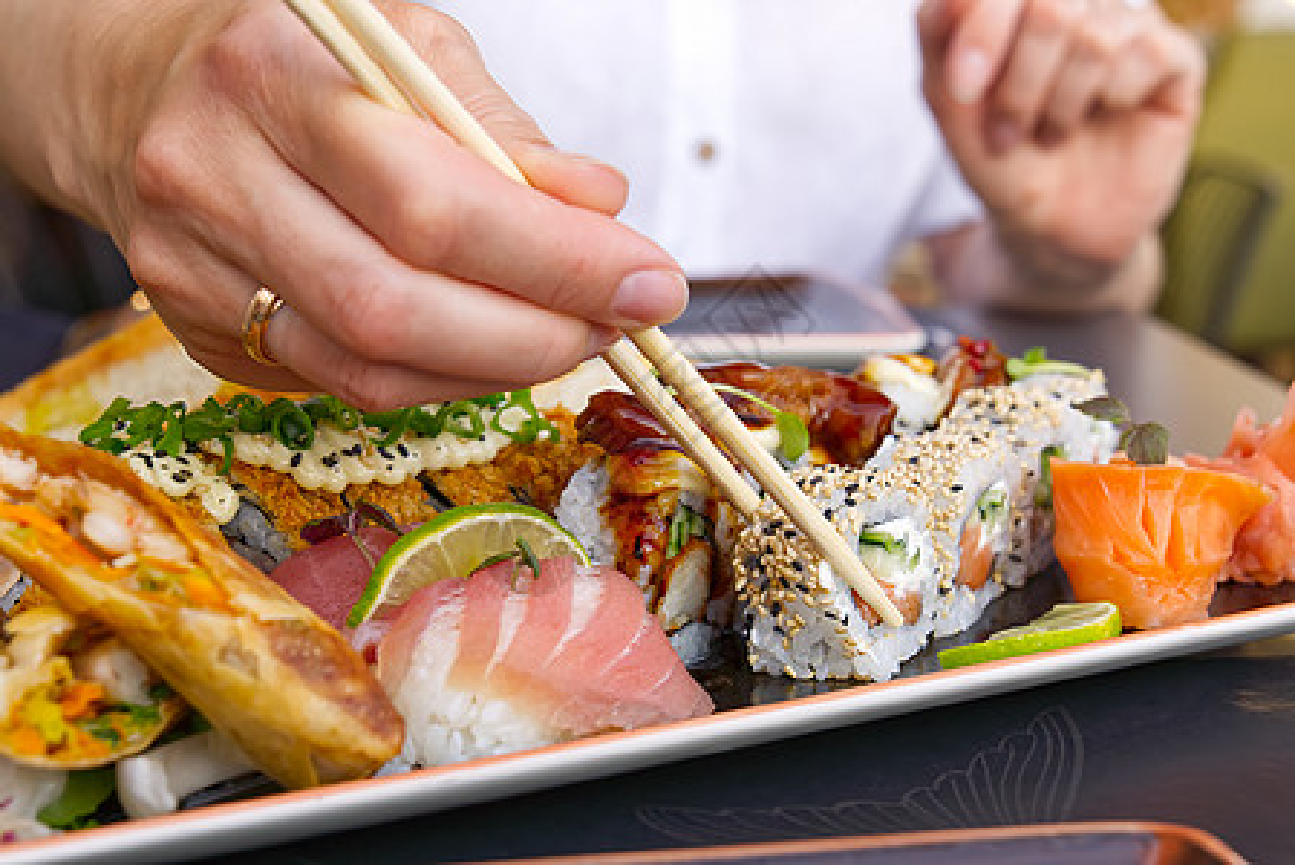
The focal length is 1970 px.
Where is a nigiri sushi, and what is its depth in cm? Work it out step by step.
Pixel: (529, 661)
Opposite edges: (379, 670), (676, 655)
Size in the image = √((676 - 379)² + (670 - 655)²) = 297 px
True size ≈ 5.6 cm
Distance from the camera = focal length · true size / size in the image = 1970 · 5.6 / 297 = 37.1 cm
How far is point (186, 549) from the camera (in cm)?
35.3
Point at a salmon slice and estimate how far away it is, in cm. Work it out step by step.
Pixel: (1149, 534)
Opposite edges: (1054, 534), (1235, 534)
Size in the image = 1235 - 1054 = 181 px
True size ≈ 3.9 cm
Distance from the camera = focal length · true size / size in the image = 1970 · 3.9 / 181 = 42.4 cm
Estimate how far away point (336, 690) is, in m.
0.34
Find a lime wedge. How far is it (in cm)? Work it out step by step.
Pixel: (460, 552)
Opposite edges: (347, 615), (555, 520)
Size in the image = √((555 - 347)² + (615 - 520)²) = 229 px
True size ≈ 4.6 cm
Distance from the camera = focal length · true size / size in the image = 1970 · 4.6 / 229 = 39.6 cm
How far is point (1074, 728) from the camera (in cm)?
38.0
